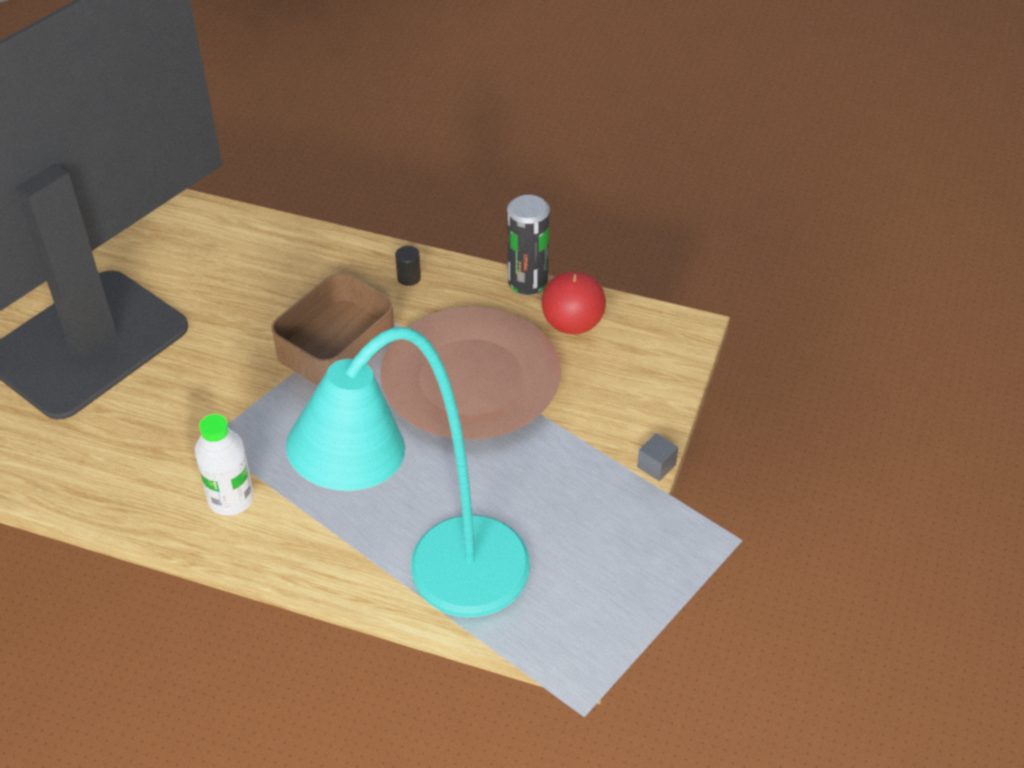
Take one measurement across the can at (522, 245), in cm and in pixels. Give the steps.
True size ≈ 5.1 cm
Endpoints: (508, 245), (548, 245)
Size in pixels = 548 - 508 = 40 px
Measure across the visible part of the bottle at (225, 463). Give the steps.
True size ≈ 5.0 cm
Endpoints: (200, 470), (245, 458)
Size in pixels = √((245 - 200)² + (470 - 458)²) = 47 px
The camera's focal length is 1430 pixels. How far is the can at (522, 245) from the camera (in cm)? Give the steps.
Distance = focal length × true size / size in pixels = 1430 × 5.1 / 40 = 182.3 cm
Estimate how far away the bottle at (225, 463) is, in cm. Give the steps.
Distance = focal length × true size / size in pixels = 1430 × 5.0 / 47 = 152.1 cm
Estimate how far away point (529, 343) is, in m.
1.81
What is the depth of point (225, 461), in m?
1.58
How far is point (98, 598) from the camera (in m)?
2.54
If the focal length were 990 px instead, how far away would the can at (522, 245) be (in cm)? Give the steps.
Distance = focal length × true size / size in pixels = 990 × 5.1 / 40 = 126.2 cm
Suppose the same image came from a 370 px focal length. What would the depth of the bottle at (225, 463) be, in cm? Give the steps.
Distance = focal length × true size / size in pixels = 370 × 5.0 / 47 = 39.4 cm
